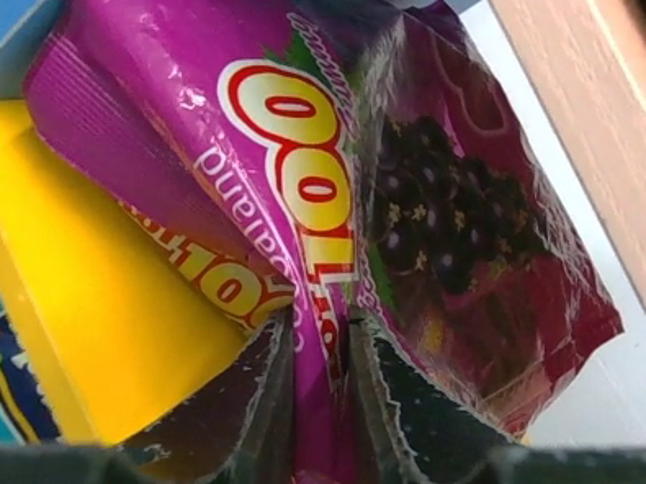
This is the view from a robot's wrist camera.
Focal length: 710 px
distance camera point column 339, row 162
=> Approx. 0.157 metres
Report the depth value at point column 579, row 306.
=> Approx. 0.211 metres
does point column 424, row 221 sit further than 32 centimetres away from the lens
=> Nope
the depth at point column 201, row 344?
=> Approx. 0.195 metres
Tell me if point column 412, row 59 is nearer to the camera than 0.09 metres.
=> Nope
